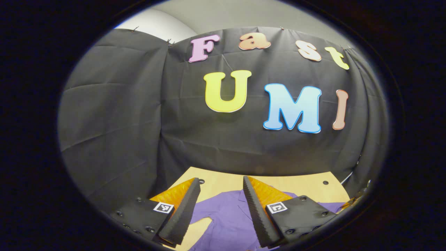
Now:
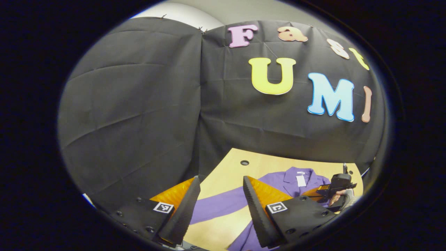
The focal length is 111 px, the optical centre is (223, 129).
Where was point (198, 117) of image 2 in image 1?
[159, 136]
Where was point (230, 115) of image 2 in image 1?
[186, 134]
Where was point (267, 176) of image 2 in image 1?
[220, 195]
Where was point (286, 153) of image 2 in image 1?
[245, 171]
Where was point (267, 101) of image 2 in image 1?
[221, 119]
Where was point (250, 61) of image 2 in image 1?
[205, 77]
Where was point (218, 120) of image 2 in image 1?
[176, 139]
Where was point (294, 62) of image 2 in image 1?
[249, 74]
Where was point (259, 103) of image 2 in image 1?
[213, 121]
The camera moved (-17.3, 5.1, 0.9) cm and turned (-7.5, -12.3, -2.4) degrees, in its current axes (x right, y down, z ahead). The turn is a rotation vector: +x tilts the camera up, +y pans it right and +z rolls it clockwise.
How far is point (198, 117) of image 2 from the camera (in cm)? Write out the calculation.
Match in image 1: (159, 136)
Lens distortion: too large to triangulate
Depth ≈ 114.3 cm
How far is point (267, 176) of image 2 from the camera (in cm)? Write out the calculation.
Match in image 1: (220, 195)
Lens distortion: too large to triangulate
Depth ≈ 55.3 cm
